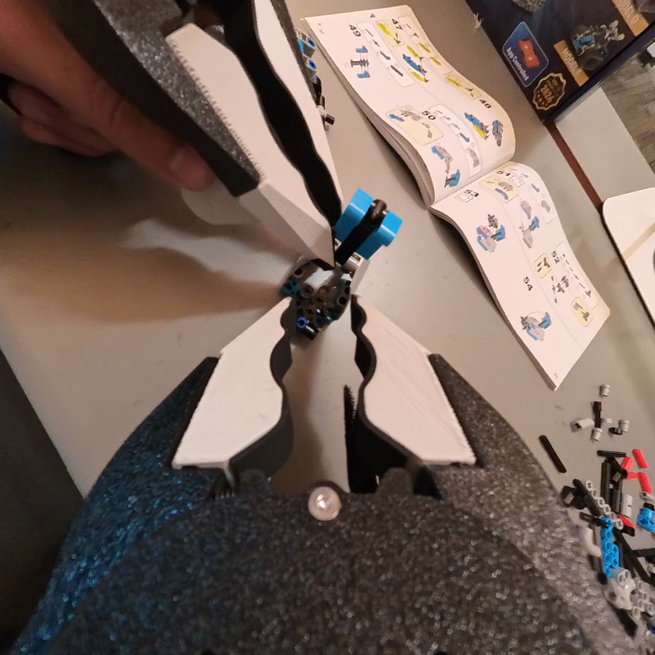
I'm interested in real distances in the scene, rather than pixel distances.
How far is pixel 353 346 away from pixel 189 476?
131 millimetres

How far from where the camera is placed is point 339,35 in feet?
0.761

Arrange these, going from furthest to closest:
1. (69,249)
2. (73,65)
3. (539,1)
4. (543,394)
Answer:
1. (539,1)
2. (543,394)
3. (69,249)
4. (73,65)

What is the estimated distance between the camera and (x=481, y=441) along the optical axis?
0.066 meters

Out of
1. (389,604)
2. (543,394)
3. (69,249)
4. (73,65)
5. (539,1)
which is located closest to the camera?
(389,604)

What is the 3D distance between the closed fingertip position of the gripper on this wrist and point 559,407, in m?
0.222

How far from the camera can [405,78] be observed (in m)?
0.244

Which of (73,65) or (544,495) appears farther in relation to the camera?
(73,65)

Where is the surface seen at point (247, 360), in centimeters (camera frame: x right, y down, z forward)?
(-2.7, 1.1, 9.1)

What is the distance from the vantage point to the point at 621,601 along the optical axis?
188 mm

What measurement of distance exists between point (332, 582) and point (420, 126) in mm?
278

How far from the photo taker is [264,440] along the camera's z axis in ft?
0.220

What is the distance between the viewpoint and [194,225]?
16.3cm

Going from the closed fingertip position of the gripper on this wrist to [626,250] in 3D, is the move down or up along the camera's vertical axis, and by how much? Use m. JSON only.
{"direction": "up", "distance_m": 0.070}

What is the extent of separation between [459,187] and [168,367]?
0.847ft

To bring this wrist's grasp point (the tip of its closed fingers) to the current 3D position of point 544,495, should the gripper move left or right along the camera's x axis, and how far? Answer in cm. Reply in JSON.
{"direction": "right", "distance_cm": 4.5}

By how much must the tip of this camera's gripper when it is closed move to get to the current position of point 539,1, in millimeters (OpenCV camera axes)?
(207, -302, 115)

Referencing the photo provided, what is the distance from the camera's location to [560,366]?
0.768ft

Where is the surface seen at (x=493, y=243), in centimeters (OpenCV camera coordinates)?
(13.7, -6.9, 22.7)

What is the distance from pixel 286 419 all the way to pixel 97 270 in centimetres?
13.8

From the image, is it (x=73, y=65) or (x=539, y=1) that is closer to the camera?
(x=73, y=65)

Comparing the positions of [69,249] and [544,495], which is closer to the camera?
[544,495]

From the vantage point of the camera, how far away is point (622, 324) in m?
0.280

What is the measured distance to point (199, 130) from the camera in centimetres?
7.9

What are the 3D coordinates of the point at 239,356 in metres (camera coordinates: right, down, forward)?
(-0.030, 0.010, 0.093)

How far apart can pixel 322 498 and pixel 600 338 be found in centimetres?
33.8

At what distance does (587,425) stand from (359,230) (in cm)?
25.1
